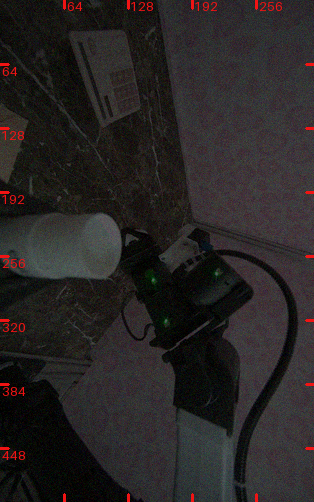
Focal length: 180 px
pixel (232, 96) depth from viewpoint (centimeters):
44.2
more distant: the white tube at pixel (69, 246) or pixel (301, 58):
pixel (301, 58)
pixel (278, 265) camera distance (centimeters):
70.3
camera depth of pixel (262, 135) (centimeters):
47.1
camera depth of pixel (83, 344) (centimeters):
57.3
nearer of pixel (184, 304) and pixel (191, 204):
pixel (184, 304)
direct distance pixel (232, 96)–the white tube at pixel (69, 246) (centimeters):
57.4
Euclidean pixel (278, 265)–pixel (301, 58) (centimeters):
60.4
